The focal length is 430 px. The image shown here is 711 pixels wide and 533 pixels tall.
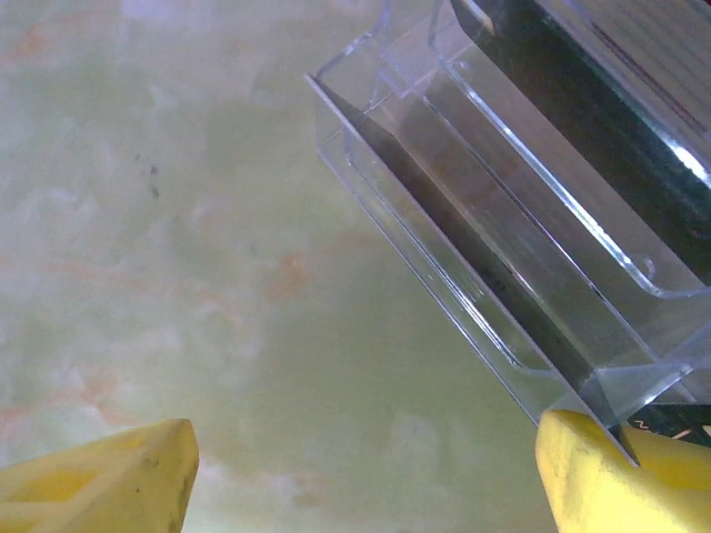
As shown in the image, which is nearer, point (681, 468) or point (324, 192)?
point (681, 468)

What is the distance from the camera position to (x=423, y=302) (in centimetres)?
12.1

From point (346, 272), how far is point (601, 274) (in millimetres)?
69

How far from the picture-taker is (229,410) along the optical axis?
0.119 meters

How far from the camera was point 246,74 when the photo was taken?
5.42 inches

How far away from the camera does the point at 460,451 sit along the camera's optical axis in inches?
4.47

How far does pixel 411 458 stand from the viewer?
0.375 ft

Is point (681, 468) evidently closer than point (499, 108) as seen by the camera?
Yes

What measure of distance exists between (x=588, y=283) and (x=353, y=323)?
0.209 ft

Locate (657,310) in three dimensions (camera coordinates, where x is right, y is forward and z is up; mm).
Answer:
(76, 109, -11)

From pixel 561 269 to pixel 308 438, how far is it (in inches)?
3.24

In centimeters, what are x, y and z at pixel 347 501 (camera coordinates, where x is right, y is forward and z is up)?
(-0.3, 11.3, -6.2)

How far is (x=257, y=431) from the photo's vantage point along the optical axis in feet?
0.387

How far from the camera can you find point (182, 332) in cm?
12.4

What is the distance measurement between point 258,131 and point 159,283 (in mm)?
55

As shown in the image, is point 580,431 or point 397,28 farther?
point 397,28

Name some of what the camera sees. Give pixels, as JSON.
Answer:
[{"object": "dark card", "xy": [578, 123]}]

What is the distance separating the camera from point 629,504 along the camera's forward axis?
0.063 meters
